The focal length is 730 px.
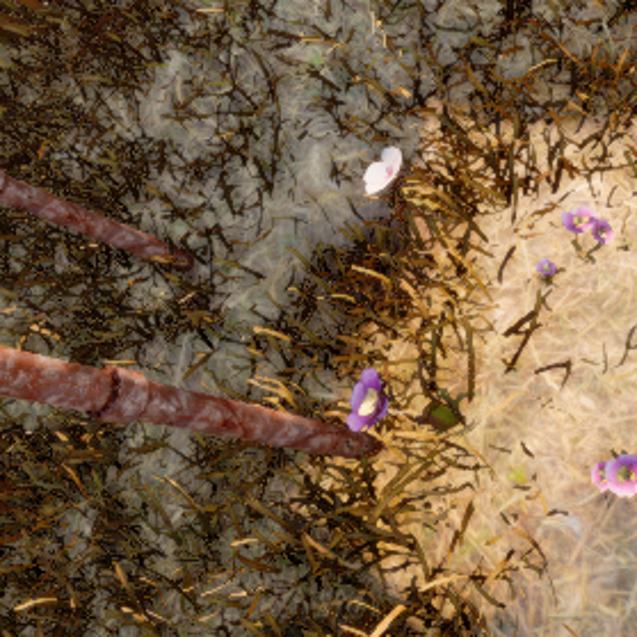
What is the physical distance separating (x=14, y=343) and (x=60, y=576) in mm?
1831

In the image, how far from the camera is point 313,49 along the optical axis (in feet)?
15.9

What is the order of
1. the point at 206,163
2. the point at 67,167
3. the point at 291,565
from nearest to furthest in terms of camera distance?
the point at 291,565, the point at 206,163, the point at 67,167

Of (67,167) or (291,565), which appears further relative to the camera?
(67,167)

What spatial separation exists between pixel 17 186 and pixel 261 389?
79.1 inches

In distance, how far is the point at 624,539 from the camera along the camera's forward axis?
10.7 feet

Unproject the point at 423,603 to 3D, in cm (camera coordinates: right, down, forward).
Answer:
(51, 129, 362)

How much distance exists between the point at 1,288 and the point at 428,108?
11.5 ft

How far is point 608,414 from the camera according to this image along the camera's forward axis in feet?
10.9

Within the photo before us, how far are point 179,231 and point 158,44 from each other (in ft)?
4.50

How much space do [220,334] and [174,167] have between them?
4.86ft

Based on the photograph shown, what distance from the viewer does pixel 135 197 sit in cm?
573

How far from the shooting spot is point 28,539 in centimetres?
598

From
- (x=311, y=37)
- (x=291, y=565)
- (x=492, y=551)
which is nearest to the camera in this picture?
(x=492, y=551)

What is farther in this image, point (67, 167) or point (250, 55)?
point (67, 167)

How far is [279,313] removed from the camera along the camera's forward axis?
206 inches

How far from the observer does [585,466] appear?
3.22m

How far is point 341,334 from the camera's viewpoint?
14.9ft

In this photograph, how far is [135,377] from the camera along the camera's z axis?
307cm

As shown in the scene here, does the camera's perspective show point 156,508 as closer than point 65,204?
No

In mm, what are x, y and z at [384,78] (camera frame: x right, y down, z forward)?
(461, -1677, 4867)

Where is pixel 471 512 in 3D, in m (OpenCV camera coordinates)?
(0.74, 0.89, 3.58)

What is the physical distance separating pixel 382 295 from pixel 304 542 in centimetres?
155
